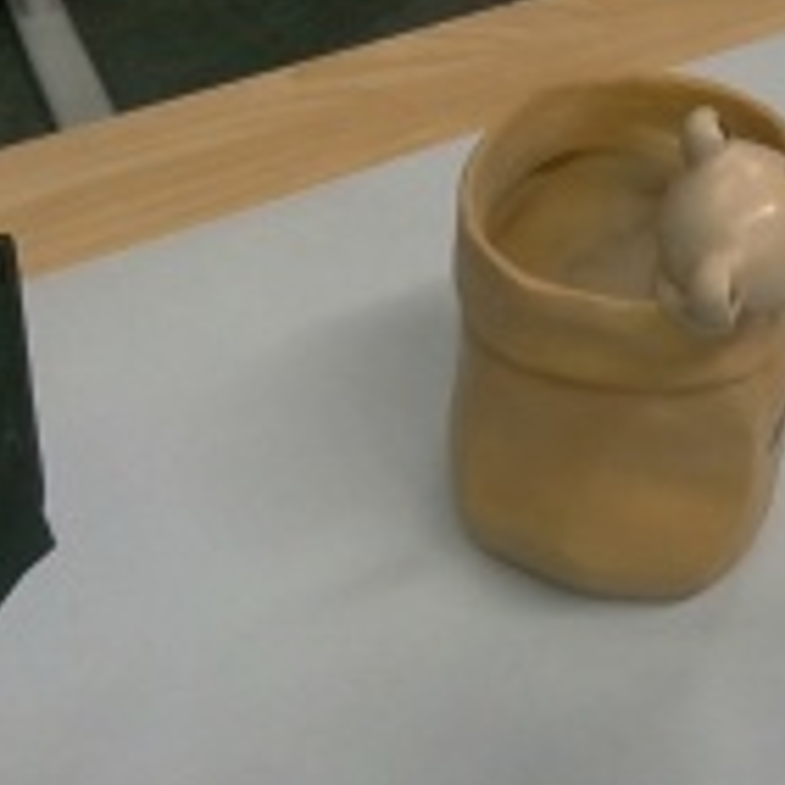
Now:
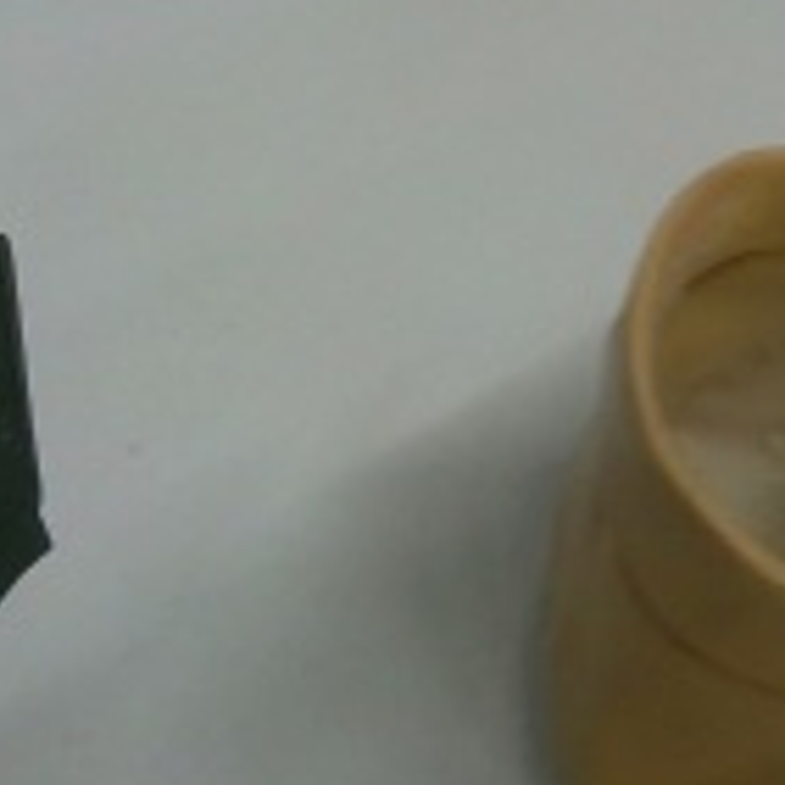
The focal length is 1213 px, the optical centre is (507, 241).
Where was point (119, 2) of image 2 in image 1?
hidden
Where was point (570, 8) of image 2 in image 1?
out of view
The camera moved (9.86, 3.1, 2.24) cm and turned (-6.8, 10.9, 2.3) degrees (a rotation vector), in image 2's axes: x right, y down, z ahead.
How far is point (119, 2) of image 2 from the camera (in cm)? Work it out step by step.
In image 1: hidden, so can't triangulate
Depth ≈ 30.7 cm
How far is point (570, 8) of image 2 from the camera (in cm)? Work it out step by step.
In image 1: out of view, so can't triangulate
Depth ≈ 32.4 cm
